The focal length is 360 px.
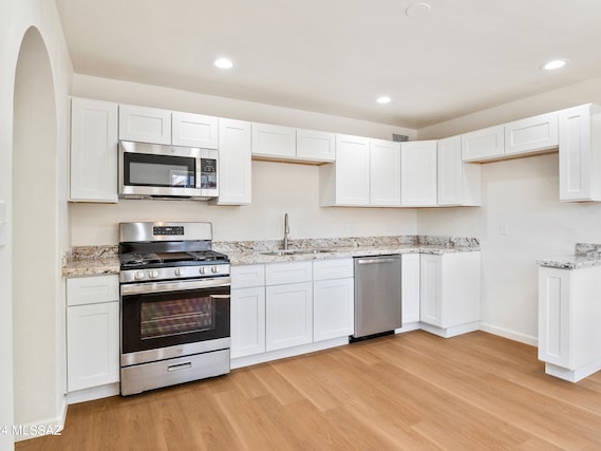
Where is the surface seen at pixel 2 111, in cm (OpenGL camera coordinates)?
(-92, 35, -114)

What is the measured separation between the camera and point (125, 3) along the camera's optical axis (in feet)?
6.93

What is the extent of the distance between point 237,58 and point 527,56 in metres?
2.20

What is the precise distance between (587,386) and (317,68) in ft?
10.6

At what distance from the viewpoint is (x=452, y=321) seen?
3883 mm

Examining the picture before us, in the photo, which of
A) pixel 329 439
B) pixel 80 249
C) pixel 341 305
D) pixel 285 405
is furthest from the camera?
pixel 341 305

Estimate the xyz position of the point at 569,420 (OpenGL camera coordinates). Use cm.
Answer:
(168, -122, -224)

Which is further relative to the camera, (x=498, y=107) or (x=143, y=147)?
(x=498, y=107)

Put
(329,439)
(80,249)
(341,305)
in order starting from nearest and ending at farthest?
(329,439) → (80,249) → (341,305)

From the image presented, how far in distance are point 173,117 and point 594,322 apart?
3.84 m

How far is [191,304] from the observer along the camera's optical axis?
283 cm

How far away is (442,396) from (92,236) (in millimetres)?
3014

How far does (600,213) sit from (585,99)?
102 cm

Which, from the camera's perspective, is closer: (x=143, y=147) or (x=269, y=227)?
(x=143, y=147)

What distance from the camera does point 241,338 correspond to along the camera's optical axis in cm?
308

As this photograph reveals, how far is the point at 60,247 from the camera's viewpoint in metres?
2.35

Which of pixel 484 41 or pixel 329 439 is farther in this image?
pixel 484 41

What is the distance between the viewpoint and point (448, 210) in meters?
4.47

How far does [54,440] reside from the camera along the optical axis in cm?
214

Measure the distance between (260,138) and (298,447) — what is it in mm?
2515

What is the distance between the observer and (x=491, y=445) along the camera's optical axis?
2013 millimetres

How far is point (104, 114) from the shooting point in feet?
9.25

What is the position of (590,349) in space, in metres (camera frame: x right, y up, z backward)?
(2.33, -0.99, -2.88)
